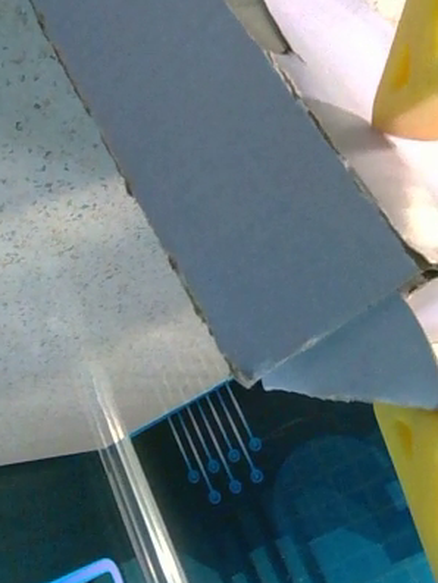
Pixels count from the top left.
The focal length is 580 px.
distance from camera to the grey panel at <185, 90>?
Roughly 87 mm.
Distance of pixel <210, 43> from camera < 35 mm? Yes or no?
no
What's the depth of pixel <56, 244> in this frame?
287 mm, roughly.
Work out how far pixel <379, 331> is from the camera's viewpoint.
Somewhere near 75 mm.
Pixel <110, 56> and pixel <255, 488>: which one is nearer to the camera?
That would be pixel <110, 56>.
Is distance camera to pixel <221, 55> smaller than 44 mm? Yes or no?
no
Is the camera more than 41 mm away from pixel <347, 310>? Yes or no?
yes
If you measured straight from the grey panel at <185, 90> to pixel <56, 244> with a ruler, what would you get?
I'd say 215 mm.
